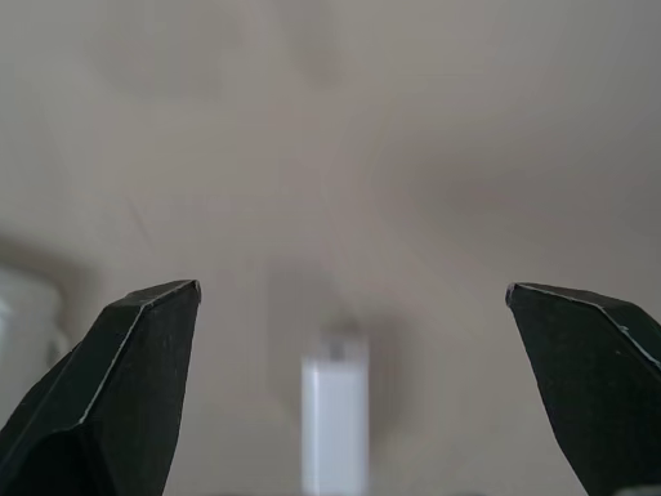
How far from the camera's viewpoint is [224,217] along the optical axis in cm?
20.3

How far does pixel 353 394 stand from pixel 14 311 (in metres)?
0.138

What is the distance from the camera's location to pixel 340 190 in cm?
20.1

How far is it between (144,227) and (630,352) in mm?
179

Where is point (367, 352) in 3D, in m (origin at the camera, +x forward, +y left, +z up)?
(0.201, -0.014, -0.041)

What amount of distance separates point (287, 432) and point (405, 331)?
0.202 ft

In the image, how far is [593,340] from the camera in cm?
7.8

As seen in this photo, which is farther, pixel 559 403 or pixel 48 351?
pixel 48 351

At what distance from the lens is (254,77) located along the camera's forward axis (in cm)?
19.9

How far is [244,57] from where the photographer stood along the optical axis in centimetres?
19.9

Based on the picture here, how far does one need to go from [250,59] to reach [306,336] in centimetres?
11.1

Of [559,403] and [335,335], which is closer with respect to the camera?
[559,403]

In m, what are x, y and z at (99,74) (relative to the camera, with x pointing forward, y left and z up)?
(0.200, 0.092, 0.070)

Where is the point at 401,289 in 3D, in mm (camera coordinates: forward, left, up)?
(201, -27, -16)

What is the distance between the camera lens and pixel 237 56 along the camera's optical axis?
199 millimetres

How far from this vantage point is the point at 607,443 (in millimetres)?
75

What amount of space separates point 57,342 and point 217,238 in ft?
0.268

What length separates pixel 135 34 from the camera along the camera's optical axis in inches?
7.82

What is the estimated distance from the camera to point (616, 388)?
0.238 ft

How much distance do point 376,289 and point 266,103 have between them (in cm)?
8.5
